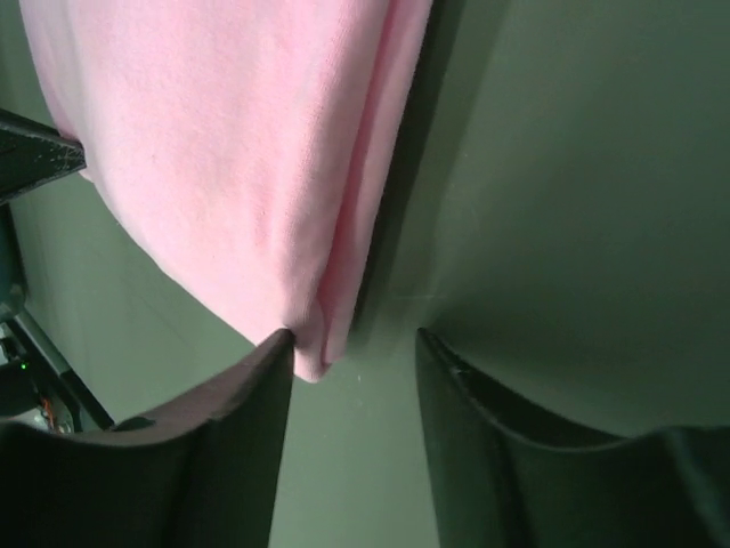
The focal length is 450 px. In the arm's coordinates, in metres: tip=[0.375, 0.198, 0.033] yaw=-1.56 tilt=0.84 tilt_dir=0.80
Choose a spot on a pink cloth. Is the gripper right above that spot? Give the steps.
Pink cloth: pixel (234, 122)
Where the gripper would land: (383, 322)
Offset right in the image ≈ -0.036 m
Offset up in the image ≈ 0.067 m
Image right, in the arm's axes = (cos(yaw), sin(yaw)) = (cos(-1.56), sin(-1.56)) = (0.011, -1.000)
Image up, in the arm's axes = (-sin(yaw), cos(yaw)) = (1.000, 0.011)
Move = offset right * image right + offset up * image up = -0.036 * (0.011, -1.000) + 0.067 * (1.000, 0.011) = (0.067, 0.037) m
Goal = tip + move = (0.375, 0.198) + (0.067, 0.037) = (0.442, 0.235) m
Length of the move = sqrt(0.067^2 + 0.037^2) = 0.077 m
Lined up (within 0.02 m)? 0.077 >= 0.02, so no
